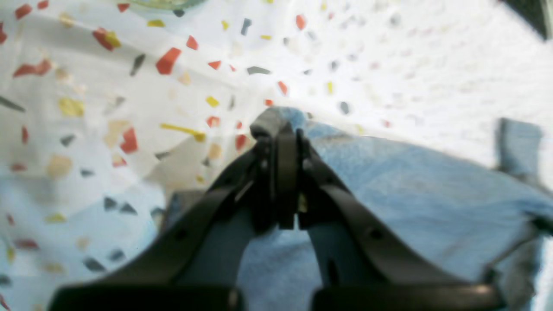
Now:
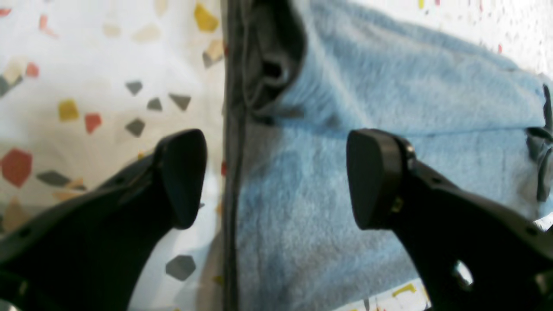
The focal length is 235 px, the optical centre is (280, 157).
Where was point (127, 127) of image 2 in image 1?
out of view
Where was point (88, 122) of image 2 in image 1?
out of view
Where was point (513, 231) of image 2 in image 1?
on the gripper
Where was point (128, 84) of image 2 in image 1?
out of view
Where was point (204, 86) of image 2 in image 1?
out of view
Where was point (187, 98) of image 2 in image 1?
out of view
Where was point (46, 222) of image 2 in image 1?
on the gripper
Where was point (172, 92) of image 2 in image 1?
out of view
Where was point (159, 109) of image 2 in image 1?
out of view
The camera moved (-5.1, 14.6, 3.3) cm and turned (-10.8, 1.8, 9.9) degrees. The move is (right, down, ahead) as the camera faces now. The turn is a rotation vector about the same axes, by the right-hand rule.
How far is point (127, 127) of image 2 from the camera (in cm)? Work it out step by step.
Match in image 1: out of view, so can't triangulate
Depth by eye: about 11.2 cm
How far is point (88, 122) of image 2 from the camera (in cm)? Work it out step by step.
Match in image 1: out of view, so can't triangulate
Depth by eye: about 10.5 cm
